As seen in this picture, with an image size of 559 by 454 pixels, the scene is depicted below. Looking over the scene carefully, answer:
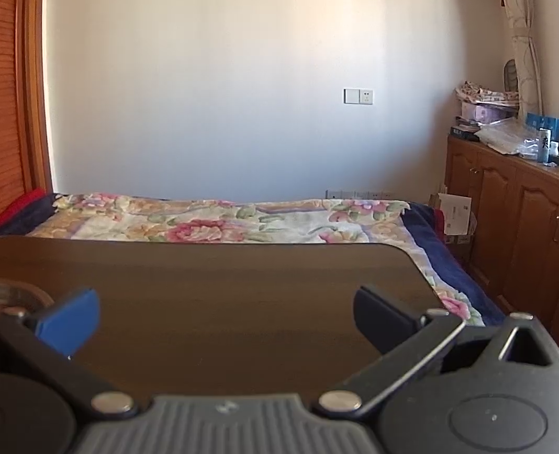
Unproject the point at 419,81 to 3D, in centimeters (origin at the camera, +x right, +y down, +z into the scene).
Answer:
(84.5, -83.2, 206.7)

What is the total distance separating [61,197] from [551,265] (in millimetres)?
1991

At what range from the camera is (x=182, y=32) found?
1.97 meters

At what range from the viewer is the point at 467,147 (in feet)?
6.40

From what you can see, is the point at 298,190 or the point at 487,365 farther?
the point at 298,190

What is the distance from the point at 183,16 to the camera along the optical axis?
193.8 cm

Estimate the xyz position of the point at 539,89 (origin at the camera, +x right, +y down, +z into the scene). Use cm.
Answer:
(141.7, -68.6, 163.0)

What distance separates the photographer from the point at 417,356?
7.5cm

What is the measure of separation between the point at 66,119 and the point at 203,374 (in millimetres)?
2361

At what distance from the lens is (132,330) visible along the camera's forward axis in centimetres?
35.6

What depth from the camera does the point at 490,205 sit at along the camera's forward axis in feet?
5.65

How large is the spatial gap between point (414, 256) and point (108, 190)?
190.9cm

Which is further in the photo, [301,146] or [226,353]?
[301,146]

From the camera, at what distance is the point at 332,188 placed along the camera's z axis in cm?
228.6

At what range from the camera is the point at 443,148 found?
7.210 feet

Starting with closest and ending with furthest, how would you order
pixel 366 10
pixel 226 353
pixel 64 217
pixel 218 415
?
pixel 218 415 < pixel 226 353 < pixel 64 217 < pixel 366 10

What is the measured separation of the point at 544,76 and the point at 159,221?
80.02 inches

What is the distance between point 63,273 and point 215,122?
183.0cm

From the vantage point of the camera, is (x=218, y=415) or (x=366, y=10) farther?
(x=366, y=10)

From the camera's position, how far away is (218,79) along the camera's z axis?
2068 mm

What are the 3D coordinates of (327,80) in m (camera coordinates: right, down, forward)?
(0.286, -0.820, 2.075)

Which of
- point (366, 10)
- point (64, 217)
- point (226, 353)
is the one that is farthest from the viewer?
point (366, 10)

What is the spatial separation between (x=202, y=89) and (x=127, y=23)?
2.060 ft
